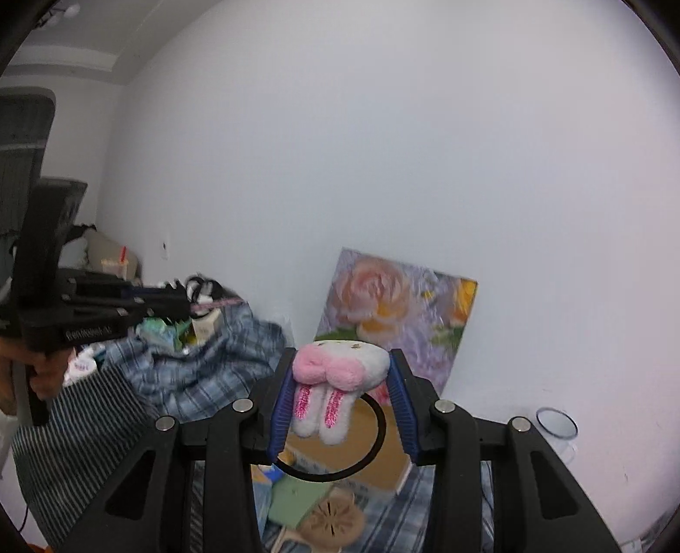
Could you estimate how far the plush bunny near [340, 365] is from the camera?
I'd estimate 9.9 centimetres.

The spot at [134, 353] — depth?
41.3 centimetres from the camera.

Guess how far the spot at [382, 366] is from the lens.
The depth is 10.6 centimetres.

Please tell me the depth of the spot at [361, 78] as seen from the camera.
Close to 53.3 centimetres.

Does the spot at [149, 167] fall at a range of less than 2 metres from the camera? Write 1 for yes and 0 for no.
1

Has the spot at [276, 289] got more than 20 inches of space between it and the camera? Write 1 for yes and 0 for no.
1

